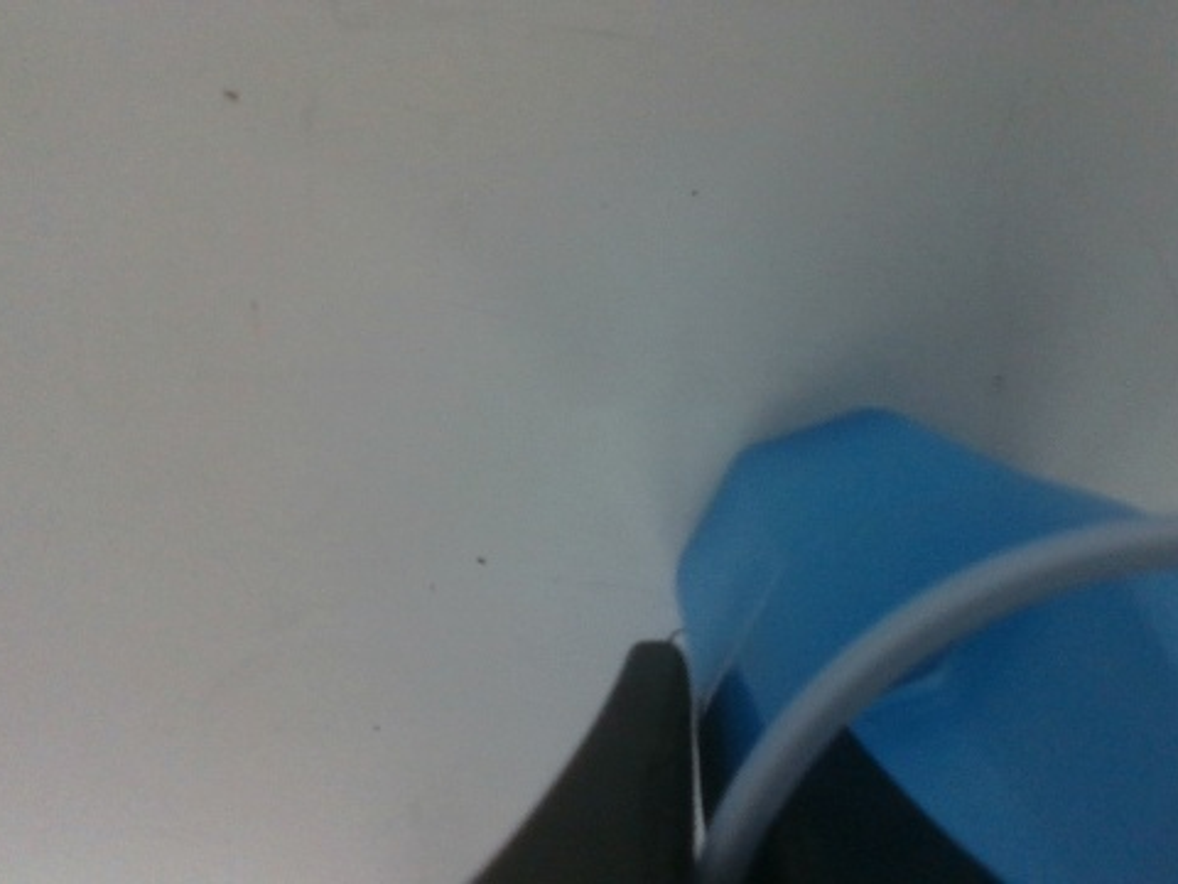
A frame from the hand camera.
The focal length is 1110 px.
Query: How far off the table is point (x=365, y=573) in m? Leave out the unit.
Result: 0.000
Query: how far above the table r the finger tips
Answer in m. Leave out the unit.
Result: 0.043
